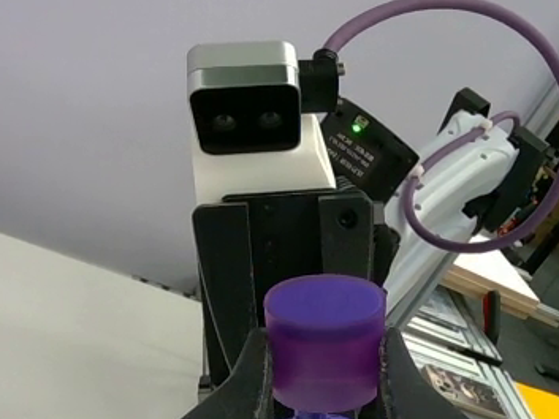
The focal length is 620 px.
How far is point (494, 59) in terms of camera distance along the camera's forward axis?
30.47 inches

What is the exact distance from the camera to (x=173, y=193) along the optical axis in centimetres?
81.5

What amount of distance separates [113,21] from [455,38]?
0.396 m

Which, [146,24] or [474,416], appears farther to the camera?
[474,416]

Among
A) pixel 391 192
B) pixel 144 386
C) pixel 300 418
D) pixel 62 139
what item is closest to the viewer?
pixel 300 418

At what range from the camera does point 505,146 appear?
50.7cm

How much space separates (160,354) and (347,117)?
44.8 cm

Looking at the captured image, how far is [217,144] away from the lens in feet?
0.846

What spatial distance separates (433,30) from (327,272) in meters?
0.588

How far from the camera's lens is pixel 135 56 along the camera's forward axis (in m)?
0.733

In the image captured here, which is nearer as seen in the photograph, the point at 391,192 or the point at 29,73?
the point at 391,192

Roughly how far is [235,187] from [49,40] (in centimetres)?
53.9

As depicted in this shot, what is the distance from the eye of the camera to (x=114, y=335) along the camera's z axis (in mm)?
680

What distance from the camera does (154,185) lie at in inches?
31.80

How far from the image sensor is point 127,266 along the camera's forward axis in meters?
0.854

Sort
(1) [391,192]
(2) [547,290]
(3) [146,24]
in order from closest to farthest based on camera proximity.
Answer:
(1) [391,192] → (3) [146,24] → (2) [547,290]

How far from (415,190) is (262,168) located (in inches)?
8.95

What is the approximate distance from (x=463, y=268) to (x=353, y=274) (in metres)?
1.008

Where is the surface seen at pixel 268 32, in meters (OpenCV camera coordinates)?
(-0.011, -0.202, 0.737)

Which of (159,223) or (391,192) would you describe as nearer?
(391,192)

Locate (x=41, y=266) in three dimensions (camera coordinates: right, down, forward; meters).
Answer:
(-0.267, 0.066, 0.723)

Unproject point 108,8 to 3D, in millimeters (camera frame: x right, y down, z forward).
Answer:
(-183, -215, 708)

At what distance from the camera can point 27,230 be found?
813mm
